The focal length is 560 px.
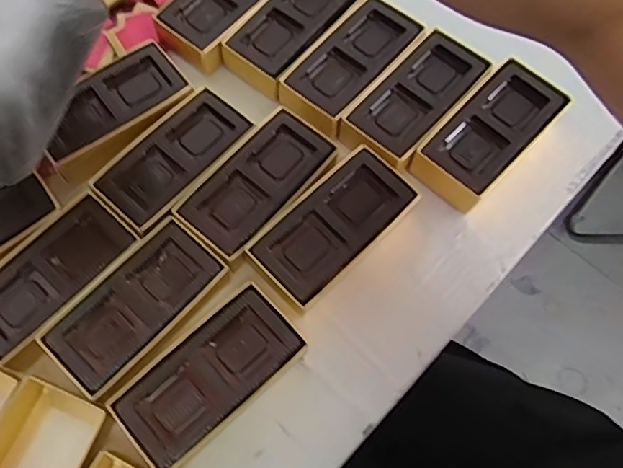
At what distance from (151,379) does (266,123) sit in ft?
0.64

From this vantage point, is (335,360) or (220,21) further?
(220,21)

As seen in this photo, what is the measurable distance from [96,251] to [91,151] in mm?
75

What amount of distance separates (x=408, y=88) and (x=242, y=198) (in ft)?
0.51

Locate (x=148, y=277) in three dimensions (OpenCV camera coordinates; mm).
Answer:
(-107, 29, 365)

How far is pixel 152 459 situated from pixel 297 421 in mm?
91

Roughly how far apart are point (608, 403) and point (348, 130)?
0.88 metres

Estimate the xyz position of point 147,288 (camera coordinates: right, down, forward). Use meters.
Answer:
(-0.108, 0.035, 0.363)

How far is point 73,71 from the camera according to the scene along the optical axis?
286 millimetres

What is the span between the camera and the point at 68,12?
250mm

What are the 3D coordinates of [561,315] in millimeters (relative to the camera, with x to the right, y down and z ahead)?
(487, 159, 1130)

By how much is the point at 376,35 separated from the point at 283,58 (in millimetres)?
80

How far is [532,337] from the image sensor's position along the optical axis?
1100 millimetres

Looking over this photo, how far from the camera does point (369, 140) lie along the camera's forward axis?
0.41 m

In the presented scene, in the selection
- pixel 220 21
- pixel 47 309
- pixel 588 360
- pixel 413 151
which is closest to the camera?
pixel 47 309

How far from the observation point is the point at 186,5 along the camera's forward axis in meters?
0.44

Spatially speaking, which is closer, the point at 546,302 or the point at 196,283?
the point at 196,283

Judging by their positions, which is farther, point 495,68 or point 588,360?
point 588,360

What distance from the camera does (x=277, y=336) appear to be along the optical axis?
0.35 metres

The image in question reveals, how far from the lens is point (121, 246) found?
371mm

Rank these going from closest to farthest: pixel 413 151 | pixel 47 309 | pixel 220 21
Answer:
pixel 47 309
pixel 413 151
pixel 220 21

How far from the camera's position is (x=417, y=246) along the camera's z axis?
1.339 ft

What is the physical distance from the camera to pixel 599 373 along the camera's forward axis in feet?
3.48
